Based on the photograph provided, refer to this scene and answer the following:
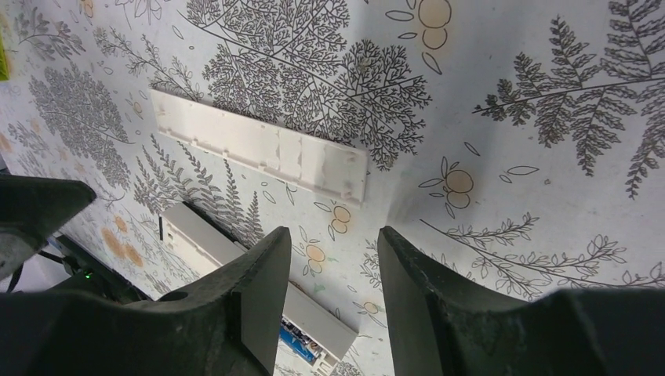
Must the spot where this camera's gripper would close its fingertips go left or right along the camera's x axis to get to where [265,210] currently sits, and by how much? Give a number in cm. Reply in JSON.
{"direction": "left", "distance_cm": 4.1}

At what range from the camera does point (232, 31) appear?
0.16 metres

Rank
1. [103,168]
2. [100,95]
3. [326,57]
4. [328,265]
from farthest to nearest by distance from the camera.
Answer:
1. [103,168]
2. [100,95]
3. [328,265]
4. [326,57]

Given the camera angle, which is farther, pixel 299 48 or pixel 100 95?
pixel 100 95

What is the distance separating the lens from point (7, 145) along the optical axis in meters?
0.43

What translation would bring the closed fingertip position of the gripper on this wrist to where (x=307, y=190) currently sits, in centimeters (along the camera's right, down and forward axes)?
(-1.4, -1.9, 2.6)

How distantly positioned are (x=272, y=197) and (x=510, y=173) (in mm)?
122

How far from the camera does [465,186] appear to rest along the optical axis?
5.06 inches

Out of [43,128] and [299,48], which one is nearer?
[299,48]

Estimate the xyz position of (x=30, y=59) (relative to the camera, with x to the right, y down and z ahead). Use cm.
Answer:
(-25.8, -11.2, 28.4)

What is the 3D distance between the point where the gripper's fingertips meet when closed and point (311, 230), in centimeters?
3.9

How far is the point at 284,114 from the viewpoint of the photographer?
0.16 m

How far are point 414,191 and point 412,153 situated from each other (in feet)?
0.06

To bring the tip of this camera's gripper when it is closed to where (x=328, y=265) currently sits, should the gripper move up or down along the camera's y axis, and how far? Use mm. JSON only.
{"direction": "down", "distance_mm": 23}

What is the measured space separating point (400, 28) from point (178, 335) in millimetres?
113

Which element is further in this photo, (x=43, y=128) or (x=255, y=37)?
(x=43, y=128)

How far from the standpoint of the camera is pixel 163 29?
0.18 meters

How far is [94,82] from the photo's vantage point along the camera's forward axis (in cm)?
24.4

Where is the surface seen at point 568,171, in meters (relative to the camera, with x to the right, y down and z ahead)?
(0.075, -0.006, 0.108)

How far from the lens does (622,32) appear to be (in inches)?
3.45

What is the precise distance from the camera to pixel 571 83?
0.322 feet

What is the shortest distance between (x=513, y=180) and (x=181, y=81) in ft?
0.58

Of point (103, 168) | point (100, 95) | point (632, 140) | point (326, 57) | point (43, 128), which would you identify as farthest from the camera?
point (43, 128)

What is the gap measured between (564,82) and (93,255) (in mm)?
523

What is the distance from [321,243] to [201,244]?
84 mm

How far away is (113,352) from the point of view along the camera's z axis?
0.04 metres

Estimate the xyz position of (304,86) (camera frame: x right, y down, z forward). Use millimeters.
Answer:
(-14, -46, 148)
